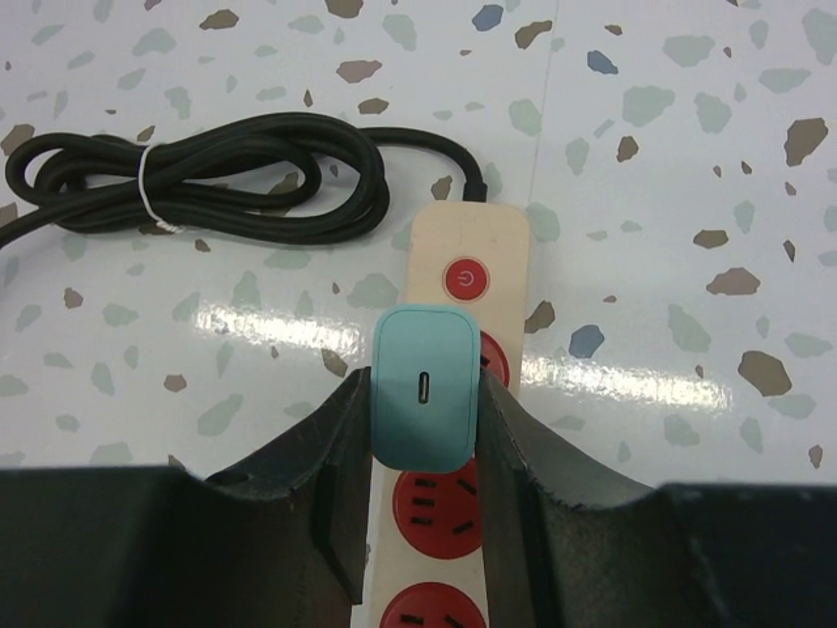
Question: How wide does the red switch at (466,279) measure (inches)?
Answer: That'd be about 0.6 inches.

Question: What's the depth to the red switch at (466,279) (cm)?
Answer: I'd estimate 19.1 centimeters.

